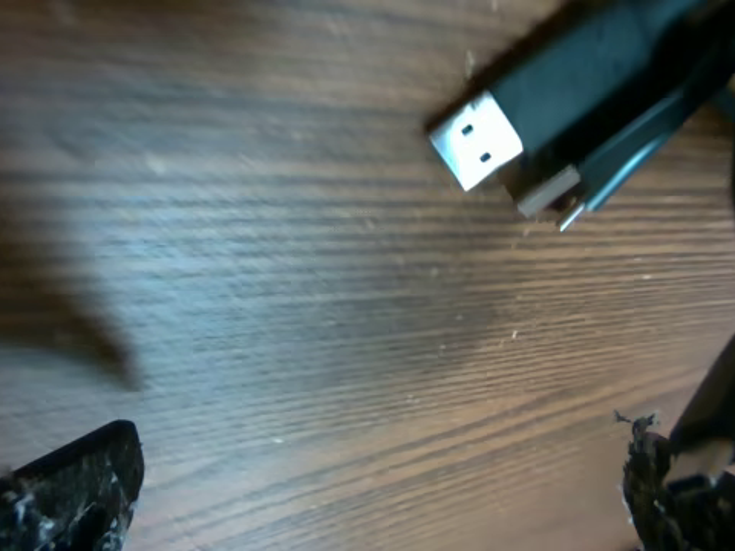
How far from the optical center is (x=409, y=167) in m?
0.09

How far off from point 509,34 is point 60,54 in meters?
0.07

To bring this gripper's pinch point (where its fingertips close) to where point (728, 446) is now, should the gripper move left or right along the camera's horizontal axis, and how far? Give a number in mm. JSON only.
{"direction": "right", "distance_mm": 39}

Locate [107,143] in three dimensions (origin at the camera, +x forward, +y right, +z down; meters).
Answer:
(0.075, -0.038, -0.020)

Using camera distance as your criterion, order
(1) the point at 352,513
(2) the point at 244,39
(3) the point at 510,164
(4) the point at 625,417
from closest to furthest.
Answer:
(2) the point at 244,39, (3) the point at 510,164, (1) the point at 352,513, (4) the point at 625,417

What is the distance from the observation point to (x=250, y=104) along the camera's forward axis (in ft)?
0.25

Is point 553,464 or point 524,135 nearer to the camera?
point 524,135

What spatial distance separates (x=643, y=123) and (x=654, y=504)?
0.07 m

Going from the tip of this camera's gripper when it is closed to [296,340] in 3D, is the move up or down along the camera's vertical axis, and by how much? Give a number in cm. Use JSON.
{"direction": "up", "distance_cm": 2.0}

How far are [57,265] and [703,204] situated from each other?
5.80 inches

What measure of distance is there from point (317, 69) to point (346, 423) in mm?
93

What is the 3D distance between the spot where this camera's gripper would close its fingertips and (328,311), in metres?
0.03

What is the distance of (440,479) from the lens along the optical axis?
17.3 cm

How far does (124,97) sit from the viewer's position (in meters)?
0.07

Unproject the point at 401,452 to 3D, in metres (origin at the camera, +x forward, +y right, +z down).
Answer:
(0.154, 0.011, 0.055)

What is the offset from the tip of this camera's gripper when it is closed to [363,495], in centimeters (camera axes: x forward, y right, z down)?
(6.8, -0.5, 3.8)

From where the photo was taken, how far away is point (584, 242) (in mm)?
121

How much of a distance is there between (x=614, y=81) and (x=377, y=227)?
4.9 cm

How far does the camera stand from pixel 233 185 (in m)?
0.09

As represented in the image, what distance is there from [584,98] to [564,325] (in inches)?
2.99

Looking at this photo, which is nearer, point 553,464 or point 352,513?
point 352,513

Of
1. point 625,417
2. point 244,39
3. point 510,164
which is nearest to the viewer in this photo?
point 244,39

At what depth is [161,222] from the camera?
8.5 centimetres

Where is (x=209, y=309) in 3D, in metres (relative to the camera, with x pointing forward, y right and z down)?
(0.099, -0.031, 0.007)

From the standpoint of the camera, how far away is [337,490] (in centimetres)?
15.6

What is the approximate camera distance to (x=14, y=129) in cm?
7.0

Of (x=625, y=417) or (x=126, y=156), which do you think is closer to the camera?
(x=126, y=156)
